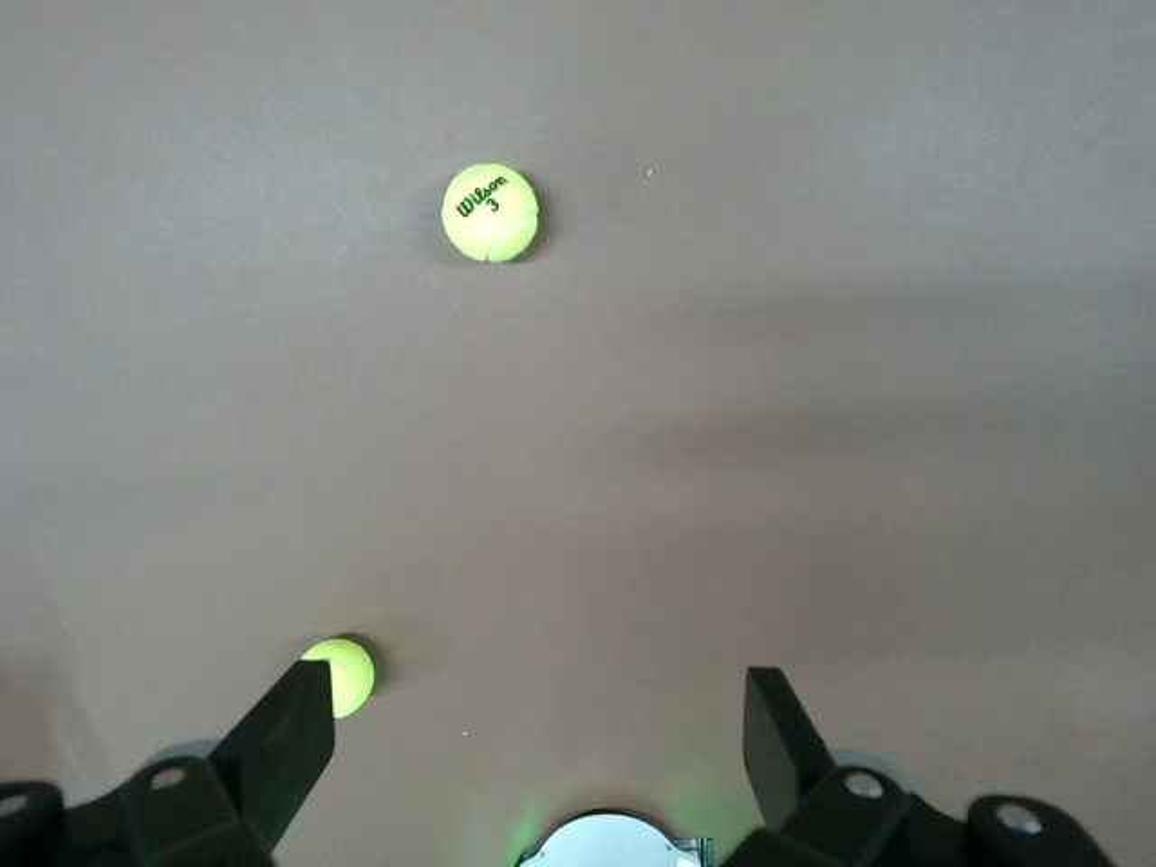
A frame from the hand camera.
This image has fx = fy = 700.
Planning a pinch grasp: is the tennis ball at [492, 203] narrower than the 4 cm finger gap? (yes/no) No.
